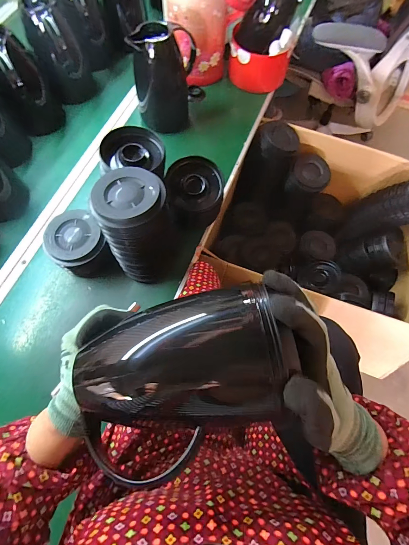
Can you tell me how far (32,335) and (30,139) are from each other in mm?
507

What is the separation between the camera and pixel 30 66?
0.640m

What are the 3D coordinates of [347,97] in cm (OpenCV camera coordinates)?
(60.2, -73.7, 115.2)

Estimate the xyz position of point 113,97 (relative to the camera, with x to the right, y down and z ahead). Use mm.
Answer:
(-261, -503, 786)

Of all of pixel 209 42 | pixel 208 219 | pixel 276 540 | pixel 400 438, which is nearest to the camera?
pixel 276 540

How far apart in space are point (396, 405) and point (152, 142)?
4.715ft

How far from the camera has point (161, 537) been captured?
22.3 centimetres

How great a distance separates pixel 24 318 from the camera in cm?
56.5

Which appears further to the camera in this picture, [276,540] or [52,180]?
[52,180]

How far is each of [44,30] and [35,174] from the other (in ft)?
1.072

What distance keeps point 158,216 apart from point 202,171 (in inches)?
5.33

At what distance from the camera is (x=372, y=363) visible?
0.699m

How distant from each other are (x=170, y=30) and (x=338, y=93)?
87.5 cm

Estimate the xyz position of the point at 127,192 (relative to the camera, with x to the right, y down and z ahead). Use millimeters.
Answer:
(-126, -131, 449)

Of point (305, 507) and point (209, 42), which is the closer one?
point (305, 507)

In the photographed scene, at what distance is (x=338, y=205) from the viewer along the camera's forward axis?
3.126 ft

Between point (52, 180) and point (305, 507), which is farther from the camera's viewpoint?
point (52, 180)

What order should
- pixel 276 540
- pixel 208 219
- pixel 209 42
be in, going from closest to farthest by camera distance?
pixel 276 540 → pixel 208 219 → pixel 209 42

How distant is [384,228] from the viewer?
84.2 cm

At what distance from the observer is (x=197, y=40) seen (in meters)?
0.705

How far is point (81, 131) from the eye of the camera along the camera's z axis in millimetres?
744

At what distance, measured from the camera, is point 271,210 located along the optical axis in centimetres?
92.2

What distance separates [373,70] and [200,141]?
81.2 cm
